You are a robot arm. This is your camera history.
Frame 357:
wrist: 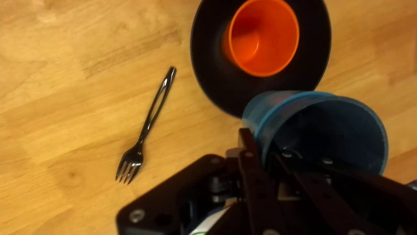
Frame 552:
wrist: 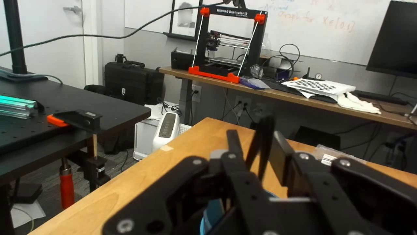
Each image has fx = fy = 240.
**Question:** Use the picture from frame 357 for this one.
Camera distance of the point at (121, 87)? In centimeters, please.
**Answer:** 31.7

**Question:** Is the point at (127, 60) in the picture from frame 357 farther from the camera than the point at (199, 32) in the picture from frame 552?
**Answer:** No.

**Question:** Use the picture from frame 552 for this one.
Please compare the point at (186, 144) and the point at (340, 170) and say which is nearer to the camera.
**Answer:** point at (340, 170)

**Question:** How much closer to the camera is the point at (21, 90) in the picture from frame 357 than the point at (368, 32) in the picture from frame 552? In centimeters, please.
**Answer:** 136.7

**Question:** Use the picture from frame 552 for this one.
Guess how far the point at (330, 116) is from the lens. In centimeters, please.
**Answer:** 188.7

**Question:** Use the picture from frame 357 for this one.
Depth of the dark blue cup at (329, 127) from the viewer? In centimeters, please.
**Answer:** 17.4

